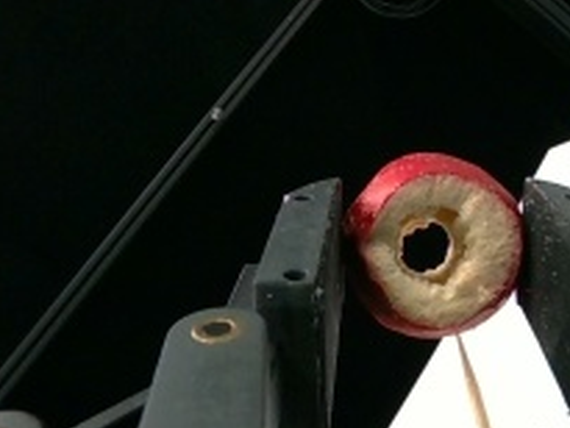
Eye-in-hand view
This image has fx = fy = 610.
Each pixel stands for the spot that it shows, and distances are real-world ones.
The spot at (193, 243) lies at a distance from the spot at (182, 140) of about 0.7 feet.
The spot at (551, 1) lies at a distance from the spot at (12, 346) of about 4.7 feet.
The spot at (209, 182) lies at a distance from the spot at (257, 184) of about 0.3 feet.
